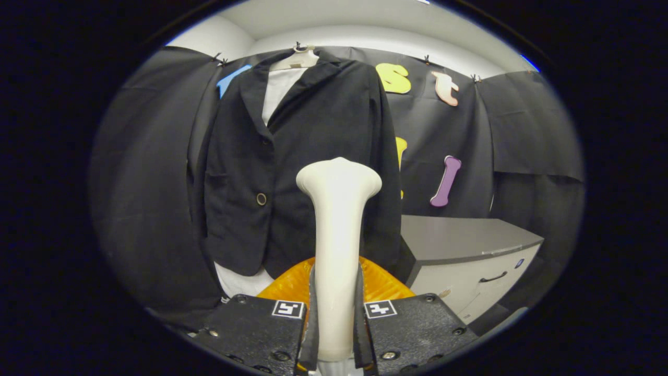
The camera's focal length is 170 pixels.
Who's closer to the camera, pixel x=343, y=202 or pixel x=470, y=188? Pixel x=343, y=202 is closer to the camera.
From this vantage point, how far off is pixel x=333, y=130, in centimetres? Approximately 28.8 cm.
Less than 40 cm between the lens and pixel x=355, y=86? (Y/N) Y
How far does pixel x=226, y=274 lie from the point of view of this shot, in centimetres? About 27.7 cm from the camera.
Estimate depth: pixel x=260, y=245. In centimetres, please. Somewhere near 27.5 cm.
